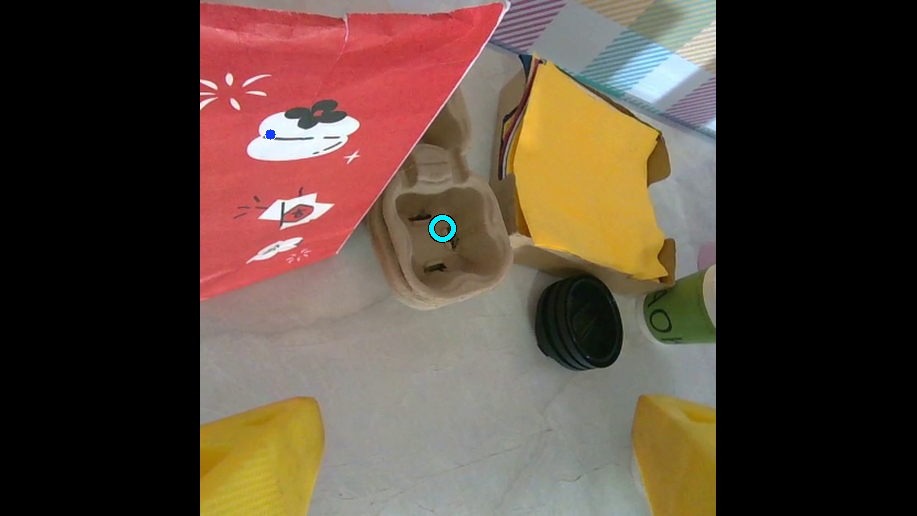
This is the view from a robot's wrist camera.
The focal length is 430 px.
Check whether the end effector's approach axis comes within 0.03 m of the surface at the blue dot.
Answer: No.
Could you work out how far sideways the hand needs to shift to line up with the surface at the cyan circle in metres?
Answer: Best guess: 0.027 m to the left.
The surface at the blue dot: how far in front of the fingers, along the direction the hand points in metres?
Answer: Approx. 0.083 m.
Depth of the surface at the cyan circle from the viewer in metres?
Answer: 0.377 m, roughly.
